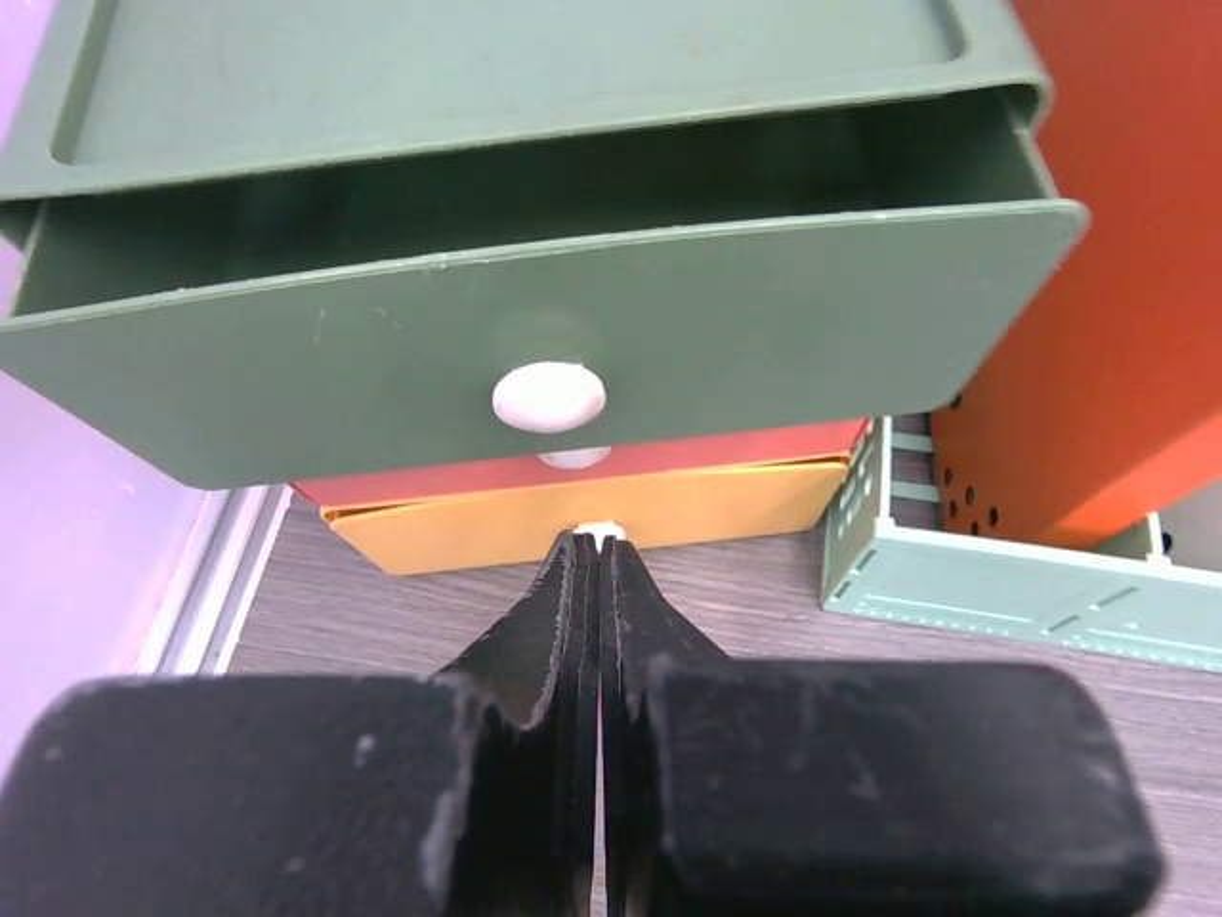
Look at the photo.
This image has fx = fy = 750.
[INFO] the white knob at x=541, y=396 depth estimate: 14.1cm
[INFO] the white knob at x=541, y=396 longest dimension: 2.1cm
